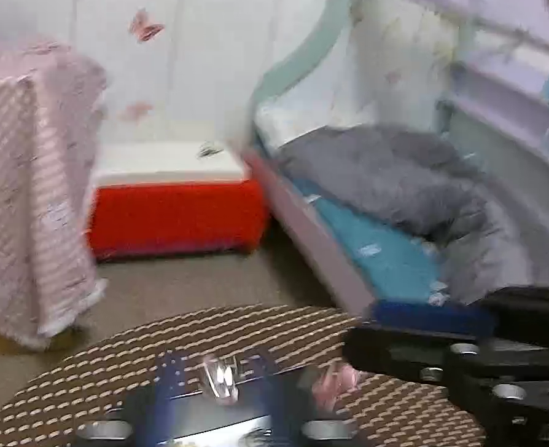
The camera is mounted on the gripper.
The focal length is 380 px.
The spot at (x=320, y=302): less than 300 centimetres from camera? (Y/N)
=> Y
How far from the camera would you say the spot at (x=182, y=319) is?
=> Somewhere near 33.8 centimetres.
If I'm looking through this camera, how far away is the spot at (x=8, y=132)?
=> The spot at (x=8, y=132) sits about 61.2 centimetres away.
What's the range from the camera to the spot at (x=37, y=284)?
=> About 71.9 centimetres from the camera.
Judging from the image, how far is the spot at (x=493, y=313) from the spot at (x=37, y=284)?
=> ~85.3 centimetres
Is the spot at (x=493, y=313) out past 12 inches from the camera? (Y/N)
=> N
